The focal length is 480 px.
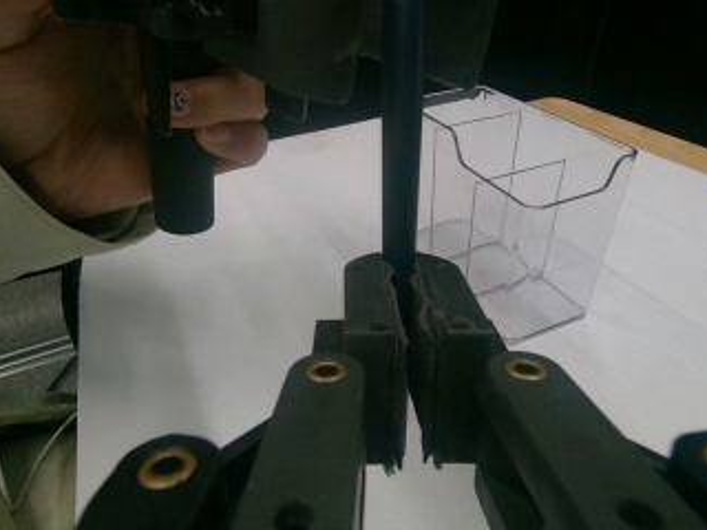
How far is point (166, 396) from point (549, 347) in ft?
0.671

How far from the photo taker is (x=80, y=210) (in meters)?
0.228

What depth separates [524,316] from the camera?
0.260 m

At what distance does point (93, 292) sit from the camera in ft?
1.055

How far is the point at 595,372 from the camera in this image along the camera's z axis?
0.803ft

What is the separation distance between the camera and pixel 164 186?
0.714 ft

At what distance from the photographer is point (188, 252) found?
1.164 feet

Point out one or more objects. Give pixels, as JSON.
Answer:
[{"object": "clear plastic compartment box", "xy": [520, 208]}]

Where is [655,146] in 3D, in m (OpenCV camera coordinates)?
(0.320, -0.125, 0.503)

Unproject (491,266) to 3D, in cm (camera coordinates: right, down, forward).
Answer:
(7.2, 0.1, 25.1)

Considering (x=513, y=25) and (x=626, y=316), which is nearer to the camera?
(x=626, y=316)

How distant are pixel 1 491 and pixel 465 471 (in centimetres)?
22.7

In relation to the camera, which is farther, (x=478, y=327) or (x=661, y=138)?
(x=661, y=138)

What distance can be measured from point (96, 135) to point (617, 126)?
55.0cm

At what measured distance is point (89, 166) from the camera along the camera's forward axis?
0.715 ft

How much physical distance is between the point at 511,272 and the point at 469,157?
3.48 inches

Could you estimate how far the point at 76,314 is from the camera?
1.056 feet
